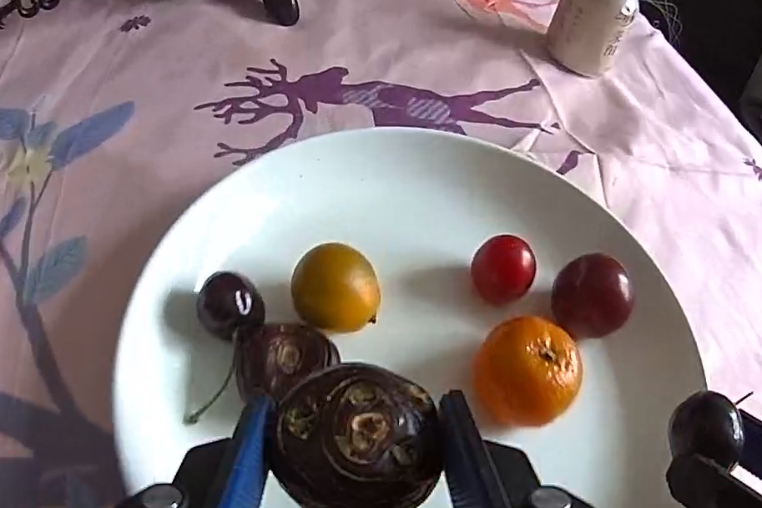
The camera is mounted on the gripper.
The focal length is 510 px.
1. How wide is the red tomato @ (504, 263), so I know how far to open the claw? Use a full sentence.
From the image, the width of the red tomato @ (504, 263) is estimated at 3.1 cm.
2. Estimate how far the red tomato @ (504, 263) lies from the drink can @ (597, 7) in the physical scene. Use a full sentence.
The segment joining the drink can @ (597, 7) and the red tomato @ (504, 263) has a length of 26.7 cm.
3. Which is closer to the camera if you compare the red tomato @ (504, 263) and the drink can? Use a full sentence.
Of the red tomato @ (504, 263) and the drink can, the shallower in depth is the red tomato.
